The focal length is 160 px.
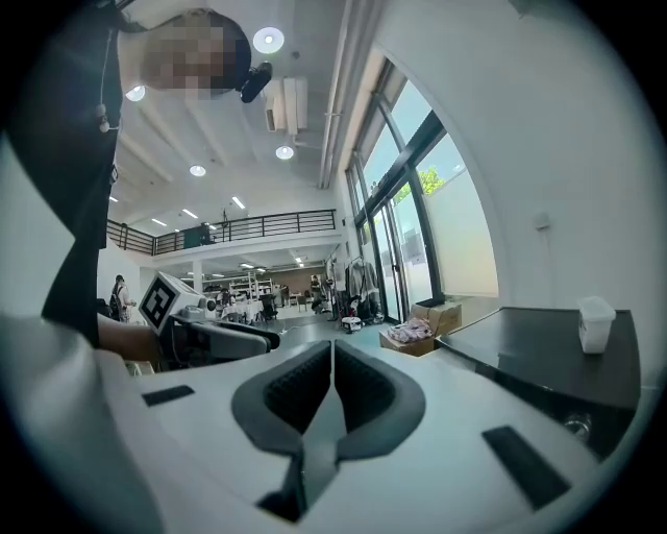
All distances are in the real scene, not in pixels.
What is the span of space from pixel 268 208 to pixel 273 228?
2.733ft

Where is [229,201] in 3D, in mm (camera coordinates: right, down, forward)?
(-3768, -2284, 4957)

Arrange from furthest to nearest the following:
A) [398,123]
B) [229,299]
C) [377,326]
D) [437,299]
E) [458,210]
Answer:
[229,299] > [377,326] > [398,123] > [437,299] > [458,210]

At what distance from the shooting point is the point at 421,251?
2010mm

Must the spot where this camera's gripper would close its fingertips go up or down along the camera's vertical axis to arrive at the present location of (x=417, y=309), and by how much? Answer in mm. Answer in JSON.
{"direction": "down", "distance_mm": 433}

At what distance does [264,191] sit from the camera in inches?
204.17

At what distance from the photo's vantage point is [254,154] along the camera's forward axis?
14.237 feet

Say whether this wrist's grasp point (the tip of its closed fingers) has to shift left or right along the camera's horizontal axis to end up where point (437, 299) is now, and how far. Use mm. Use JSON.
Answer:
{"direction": "right", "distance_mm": 1180}

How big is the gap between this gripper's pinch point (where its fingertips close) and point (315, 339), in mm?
3223

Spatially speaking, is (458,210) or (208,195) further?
(208,195)

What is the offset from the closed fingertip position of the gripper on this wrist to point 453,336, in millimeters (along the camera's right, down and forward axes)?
(434, 202, 339)

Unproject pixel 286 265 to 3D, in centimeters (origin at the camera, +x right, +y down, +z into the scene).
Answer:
(-171.3, 5.1, 565.8)

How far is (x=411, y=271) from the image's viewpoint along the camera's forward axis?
2326 millimetres

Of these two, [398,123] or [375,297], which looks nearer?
[398,123]

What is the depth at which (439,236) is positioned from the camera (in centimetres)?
168.7

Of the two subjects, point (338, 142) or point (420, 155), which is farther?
point (338, 142)

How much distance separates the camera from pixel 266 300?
16.438 ft

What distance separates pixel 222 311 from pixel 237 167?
196.66 inches

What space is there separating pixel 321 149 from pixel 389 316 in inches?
199.15

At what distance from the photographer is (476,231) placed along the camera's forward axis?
116.2 centimetres

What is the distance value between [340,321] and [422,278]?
2.40m

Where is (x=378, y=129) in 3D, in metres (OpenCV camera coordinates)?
(0.949, -2.755, 2.583)

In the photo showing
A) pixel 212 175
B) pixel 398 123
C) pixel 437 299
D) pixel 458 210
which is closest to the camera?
pixel 458 210

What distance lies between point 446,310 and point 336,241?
419.6 centimetres

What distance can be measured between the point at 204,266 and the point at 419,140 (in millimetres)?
6916

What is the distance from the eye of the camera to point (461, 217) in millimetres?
1322

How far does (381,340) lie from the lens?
1507mm
